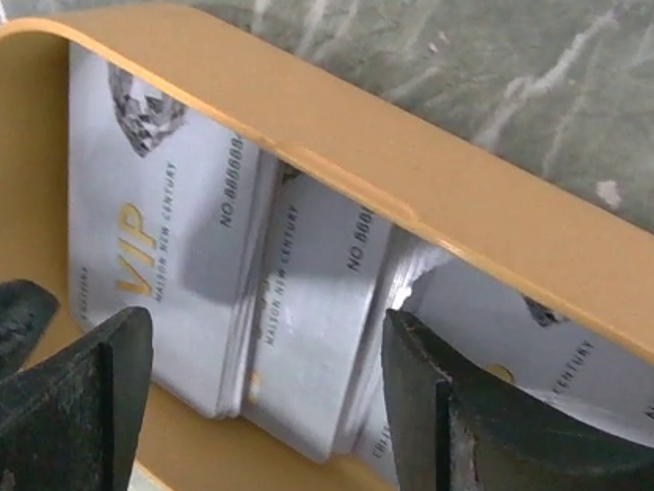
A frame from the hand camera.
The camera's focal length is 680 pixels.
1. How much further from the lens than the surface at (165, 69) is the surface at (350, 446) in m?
about 0.052 meters
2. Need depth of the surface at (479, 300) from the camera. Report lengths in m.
about 0.138 meters
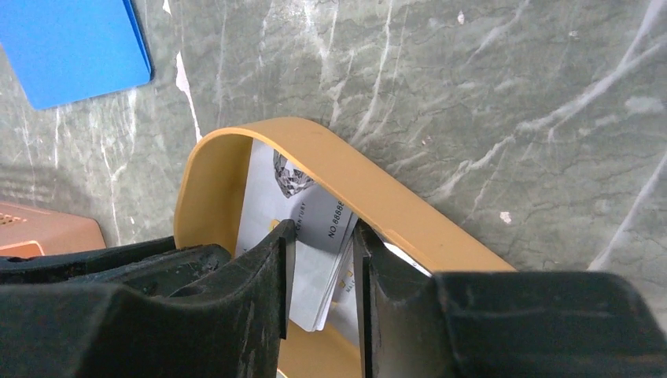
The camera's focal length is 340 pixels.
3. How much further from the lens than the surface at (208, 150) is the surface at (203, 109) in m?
about 0.044 meters
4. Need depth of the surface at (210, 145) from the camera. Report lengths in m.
about 0.143 meters
